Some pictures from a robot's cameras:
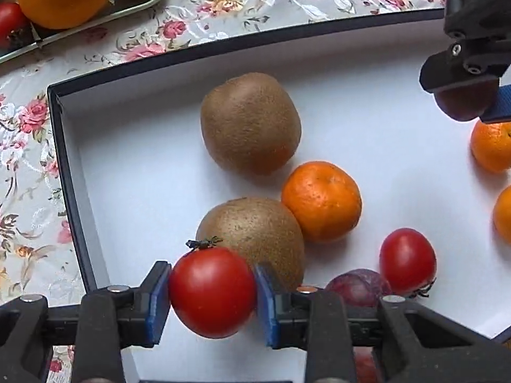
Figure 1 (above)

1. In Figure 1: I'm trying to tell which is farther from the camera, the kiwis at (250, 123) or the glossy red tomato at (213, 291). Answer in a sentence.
Checking the kiwis at (250, 123) against the glossy red tomato at (213, 291), the farther from the camera turns out to be the kiwis.
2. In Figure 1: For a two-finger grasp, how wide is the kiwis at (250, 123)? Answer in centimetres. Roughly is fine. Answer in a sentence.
The estimated width of the kiwis at (250, 123) is 5 centimeters.
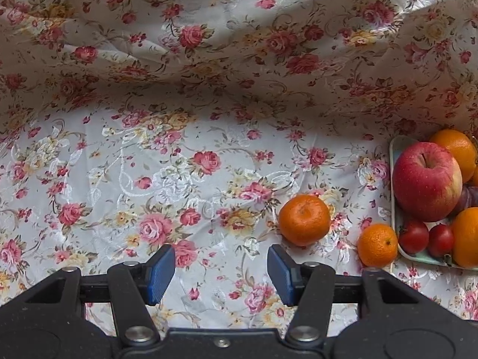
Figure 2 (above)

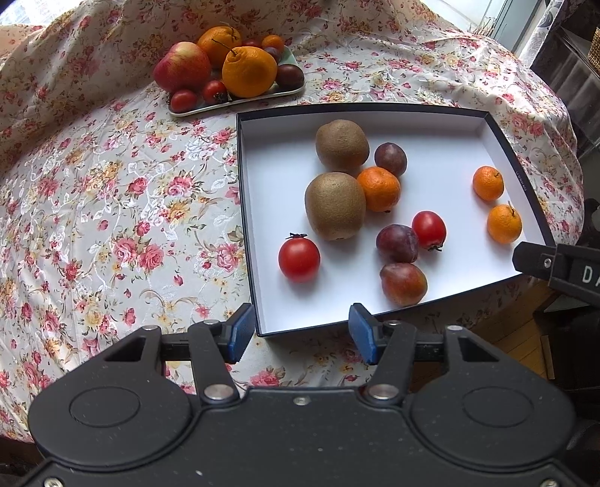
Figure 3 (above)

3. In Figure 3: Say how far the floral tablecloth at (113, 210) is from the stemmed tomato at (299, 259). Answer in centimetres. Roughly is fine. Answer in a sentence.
Measured in 3D, the distance from the floral tablecloth at (113, 210) to the stemmed tomato at (299, 259) is 21 centimeters.
